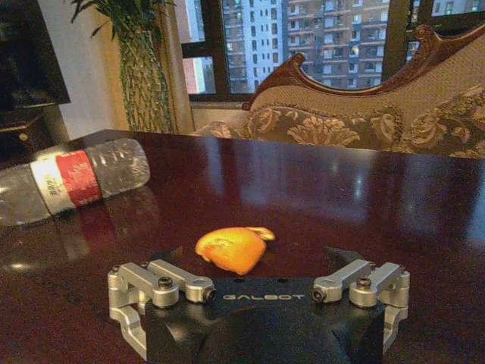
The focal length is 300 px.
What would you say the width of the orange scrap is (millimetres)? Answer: 43 millimetres
